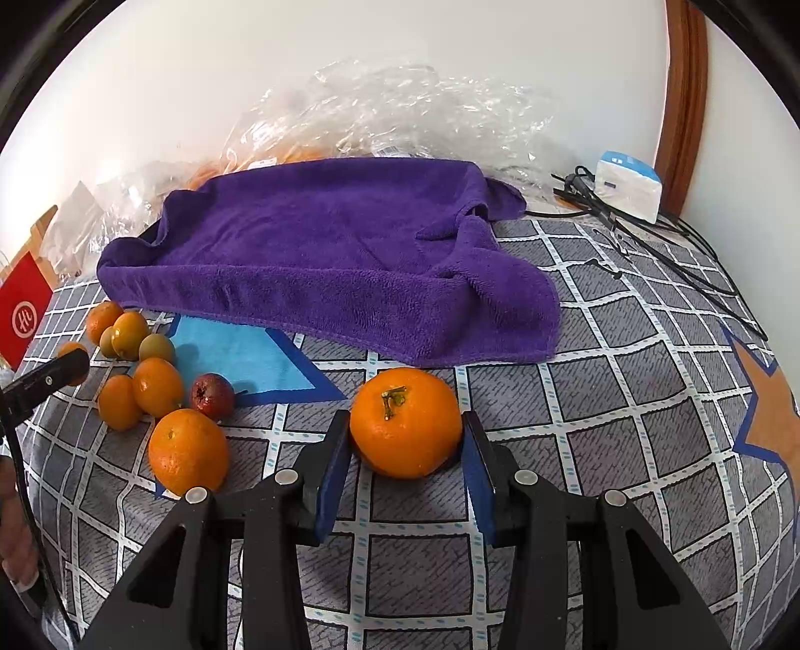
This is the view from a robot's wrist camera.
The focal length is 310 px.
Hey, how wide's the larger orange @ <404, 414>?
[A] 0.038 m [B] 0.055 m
[A]
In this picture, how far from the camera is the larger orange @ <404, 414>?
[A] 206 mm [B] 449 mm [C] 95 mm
[C]
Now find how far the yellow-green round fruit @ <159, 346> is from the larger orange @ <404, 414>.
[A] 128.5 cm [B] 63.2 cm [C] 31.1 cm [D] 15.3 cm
[D]
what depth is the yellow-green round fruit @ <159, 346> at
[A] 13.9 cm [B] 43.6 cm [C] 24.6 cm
[A]
